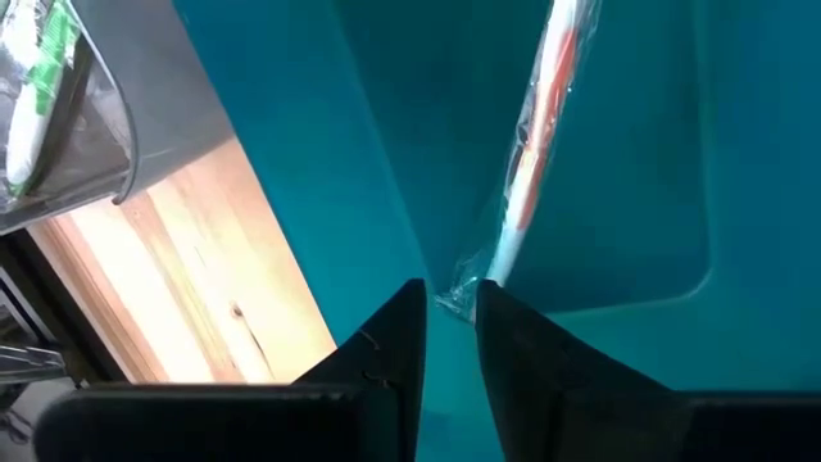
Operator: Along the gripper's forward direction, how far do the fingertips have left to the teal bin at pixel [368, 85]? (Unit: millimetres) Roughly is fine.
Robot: 66 mm
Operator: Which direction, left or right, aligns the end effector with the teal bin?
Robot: left
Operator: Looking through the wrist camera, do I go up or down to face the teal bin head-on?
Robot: up
